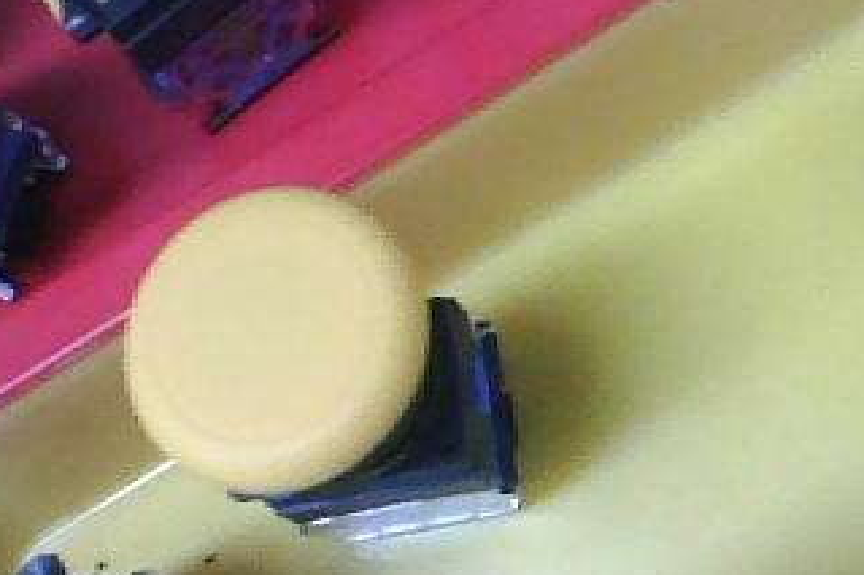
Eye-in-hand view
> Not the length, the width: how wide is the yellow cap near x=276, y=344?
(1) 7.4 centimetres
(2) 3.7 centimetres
2
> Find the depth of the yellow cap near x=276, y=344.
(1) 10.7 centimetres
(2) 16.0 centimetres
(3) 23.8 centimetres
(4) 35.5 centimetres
2
